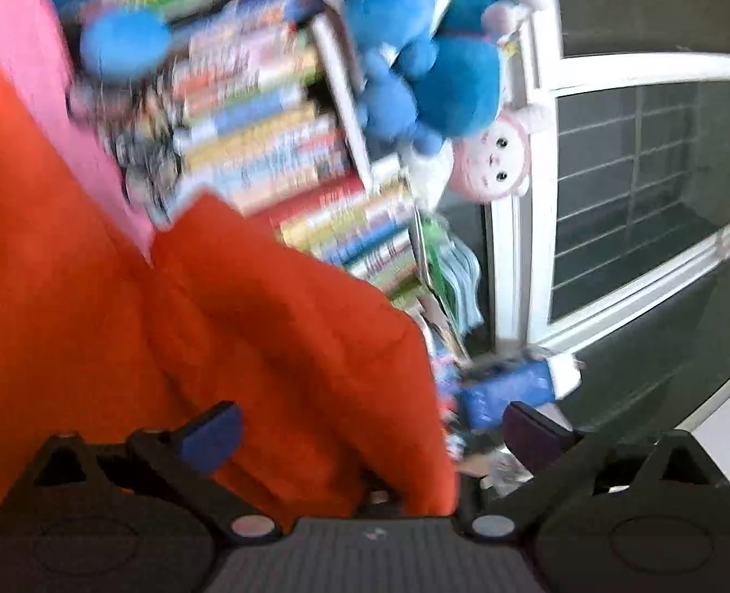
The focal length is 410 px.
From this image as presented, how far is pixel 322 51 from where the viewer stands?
0.34 m

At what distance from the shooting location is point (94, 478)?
6.3cm

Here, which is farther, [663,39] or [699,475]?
[663,39]

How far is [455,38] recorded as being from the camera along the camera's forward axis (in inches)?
14.91

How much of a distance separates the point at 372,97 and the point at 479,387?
58.7cm

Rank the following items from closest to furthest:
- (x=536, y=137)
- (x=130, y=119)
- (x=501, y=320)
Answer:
1. (x=130, y=119)
2. (x=536, y=137)
3. (x=501, y=320)

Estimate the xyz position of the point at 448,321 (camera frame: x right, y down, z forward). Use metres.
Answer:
(0.133, 0.041, 0.647)

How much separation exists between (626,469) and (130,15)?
35.8cm

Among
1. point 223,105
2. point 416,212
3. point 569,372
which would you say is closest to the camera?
point 223,105

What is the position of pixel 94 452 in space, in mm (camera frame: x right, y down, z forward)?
(-65, 37, 77)

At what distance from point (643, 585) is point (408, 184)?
0.51 meters

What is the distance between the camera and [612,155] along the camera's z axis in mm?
785

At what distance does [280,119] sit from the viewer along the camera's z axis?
381 mm

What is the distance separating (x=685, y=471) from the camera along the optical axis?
64mm

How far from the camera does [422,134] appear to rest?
447 mm

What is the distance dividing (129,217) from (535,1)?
1.484 feet

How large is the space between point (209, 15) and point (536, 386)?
827mm

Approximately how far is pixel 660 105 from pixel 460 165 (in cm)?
67.7

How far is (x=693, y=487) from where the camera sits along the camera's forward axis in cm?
5.3

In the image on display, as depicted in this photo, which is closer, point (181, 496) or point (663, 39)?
point (181, 496)

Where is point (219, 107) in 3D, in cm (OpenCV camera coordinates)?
(-14.0, -18.1, 34.6)

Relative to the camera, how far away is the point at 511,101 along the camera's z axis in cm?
55.3

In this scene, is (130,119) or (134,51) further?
(130,119)
